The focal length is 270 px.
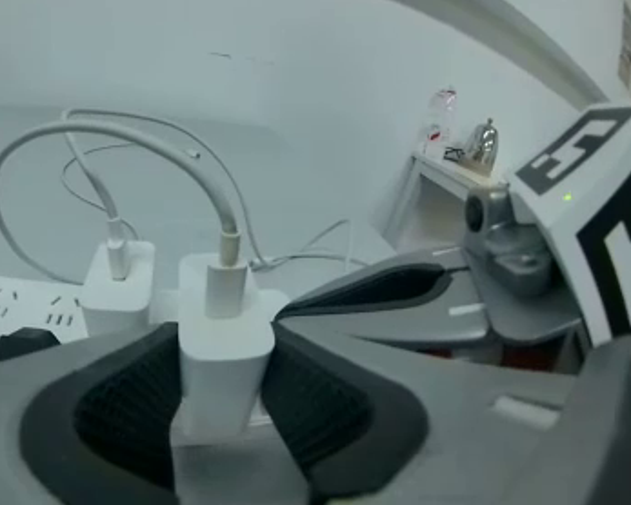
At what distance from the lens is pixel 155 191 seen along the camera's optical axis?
1.082 feet

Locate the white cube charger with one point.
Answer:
(226, 342)

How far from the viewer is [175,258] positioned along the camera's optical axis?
242 millimetres

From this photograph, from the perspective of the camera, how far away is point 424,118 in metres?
1.125

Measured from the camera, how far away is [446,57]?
3.269 feet

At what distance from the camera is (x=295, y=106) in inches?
36.45

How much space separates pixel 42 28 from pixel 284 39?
0.906 m

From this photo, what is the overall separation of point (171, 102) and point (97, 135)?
1.418 feet

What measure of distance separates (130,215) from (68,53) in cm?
91.5

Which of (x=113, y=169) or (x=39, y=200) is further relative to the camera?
(x=113, y=169)

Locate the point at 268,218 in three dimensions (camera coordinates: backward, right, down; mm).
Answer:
(-363, -61, -44)

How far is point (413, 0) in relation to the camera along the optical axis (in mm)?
825

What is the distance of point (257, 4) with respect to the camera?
678 mm

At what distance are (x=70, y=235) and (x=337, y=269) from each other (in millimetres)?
290

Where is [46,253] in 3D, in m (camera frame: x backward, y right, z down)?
(-0.176, -0.243, 0.014)

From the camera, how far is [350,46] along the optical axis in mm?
860

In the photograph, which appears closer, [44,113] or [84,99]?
[44,113]

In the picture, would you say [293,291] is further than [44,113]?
No
